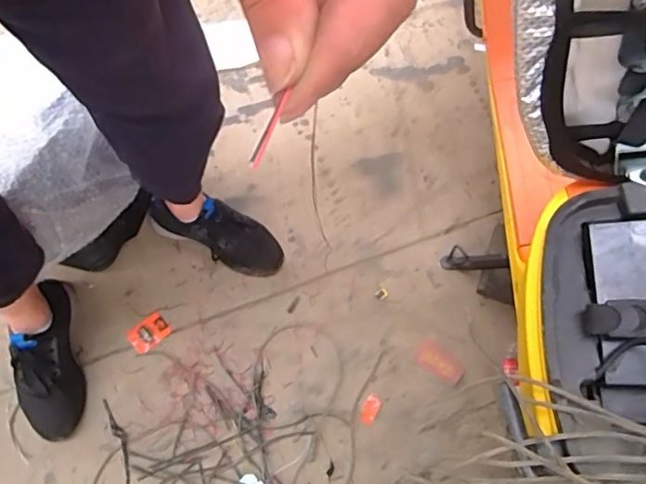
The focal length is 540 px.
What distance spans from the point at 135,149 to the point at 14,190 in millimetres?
191

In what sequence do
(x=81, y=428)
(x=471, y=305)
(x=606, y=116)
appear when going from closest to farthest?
(x=606, y=116) < (x=81, y=428) < (x=471, y=305)

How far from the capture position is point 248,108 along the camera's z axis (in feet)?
3.98

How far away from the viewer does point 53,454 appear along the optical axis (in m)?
0.93

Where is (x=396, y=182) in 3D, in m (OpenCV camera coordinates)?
(0.164, -0.133, 1.206)

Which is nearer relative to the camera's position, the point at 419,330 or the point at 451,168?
the point at 419,330

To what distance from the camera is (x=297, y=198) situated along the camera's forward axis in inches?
44.36

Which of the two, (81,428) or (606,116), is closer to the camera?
(606,116)

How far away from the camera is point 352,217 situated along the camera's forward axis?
3.758ft

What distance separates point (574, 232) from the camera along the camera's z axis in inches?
20.91

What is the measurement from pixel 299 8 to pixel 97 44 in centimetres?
48.6

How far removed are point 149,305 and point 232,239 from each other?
0.22m

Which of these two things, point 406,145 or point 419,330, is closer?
point 419,330

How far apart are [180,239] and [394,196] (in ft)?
1.51

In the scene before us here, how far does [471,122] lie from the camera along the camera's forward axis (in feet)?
4.12

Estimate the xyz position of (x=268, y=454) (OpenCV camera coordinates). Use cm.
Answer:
(-9.4, 36.9, 94.1)

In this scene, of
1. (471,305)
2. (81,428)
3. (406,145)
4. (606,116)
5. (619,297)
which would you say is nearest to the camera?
(619,297)

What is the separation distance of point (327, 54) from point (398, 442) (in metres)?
0.90

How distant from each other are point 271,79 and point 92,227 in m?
0.83

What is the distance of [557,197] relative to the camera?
0.57 m

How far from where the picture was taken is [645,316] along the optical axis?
0.45 m

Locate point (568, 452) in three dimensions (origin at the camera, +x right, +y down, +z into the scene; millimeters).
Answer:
(195, 167, 432)

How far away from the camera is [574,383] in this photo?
1.516ft
